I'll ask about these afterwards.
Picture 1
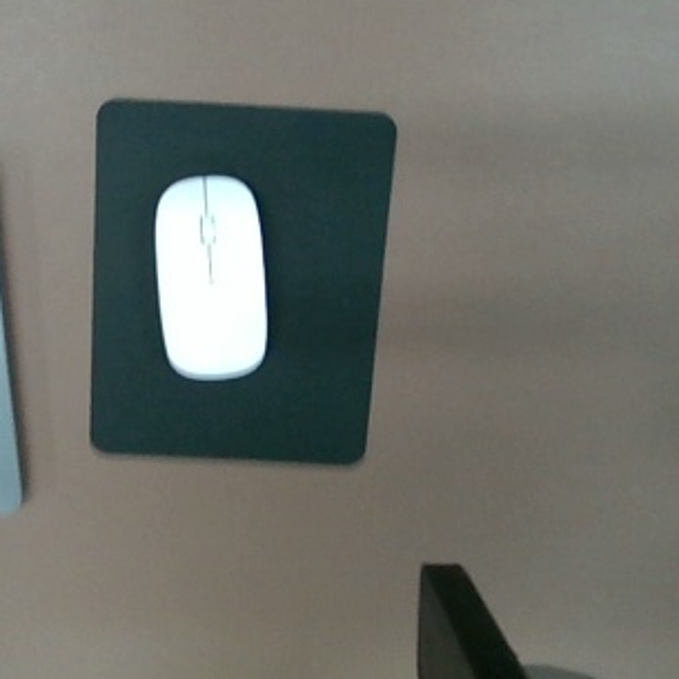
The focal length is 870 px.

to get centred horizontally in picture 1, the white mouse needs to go right.
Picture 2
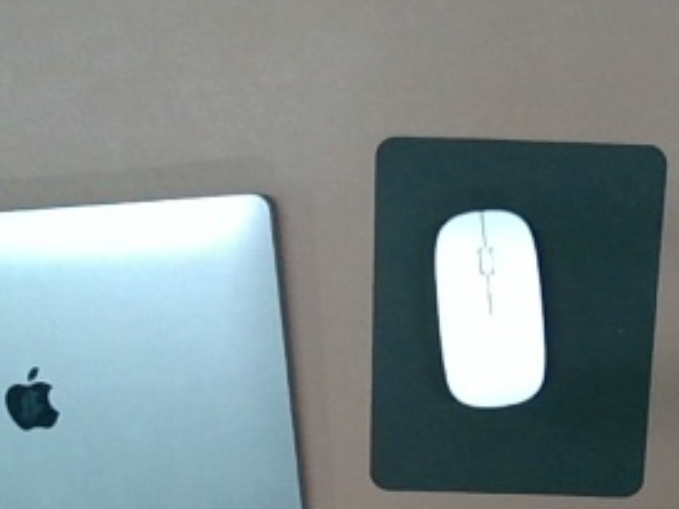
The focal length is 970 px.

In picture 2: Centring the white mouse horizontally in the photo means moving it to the left.
